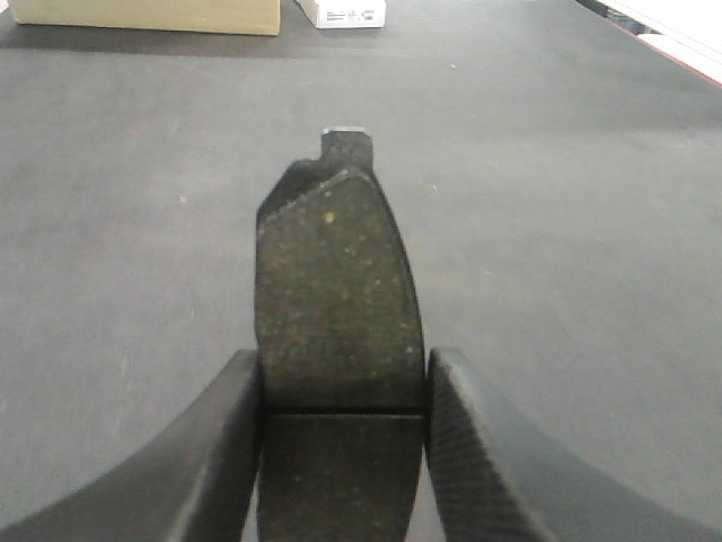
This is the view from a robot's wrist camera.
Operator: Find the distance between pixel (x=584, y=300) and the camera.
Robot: 50.0cm.
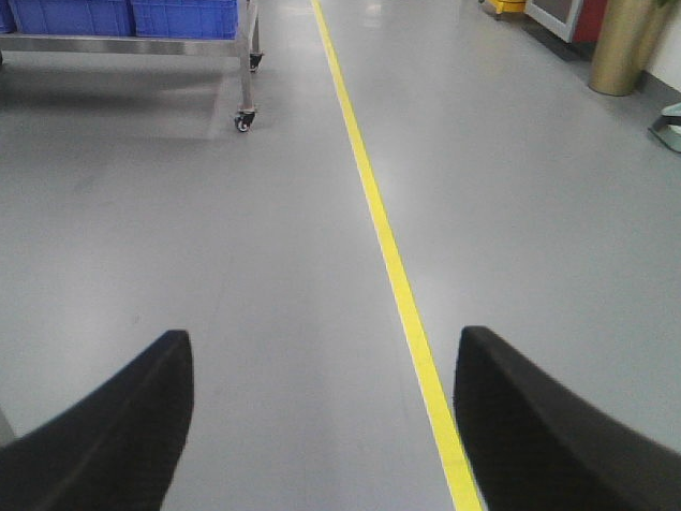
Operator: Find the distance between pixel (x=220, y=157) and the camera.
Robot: 215.8cm.
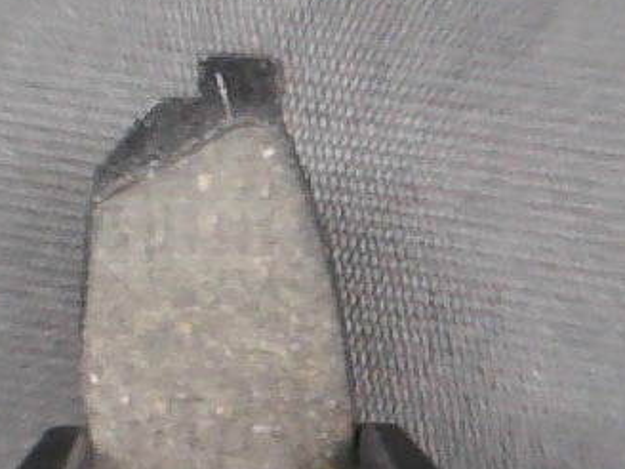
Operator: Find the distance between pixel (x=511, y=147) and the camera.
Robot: 16.3cm.
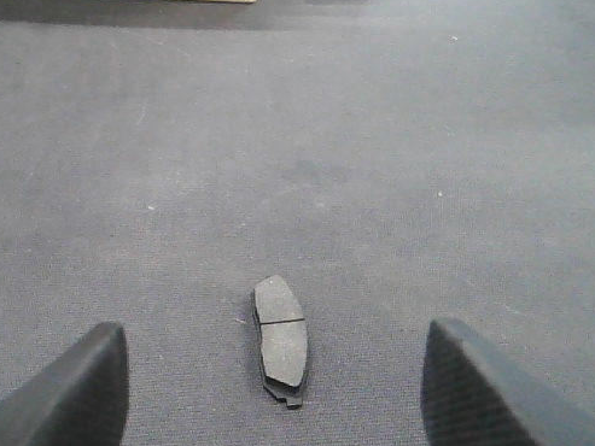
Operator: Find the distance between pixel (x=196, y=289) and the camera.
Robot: 46.3cm.
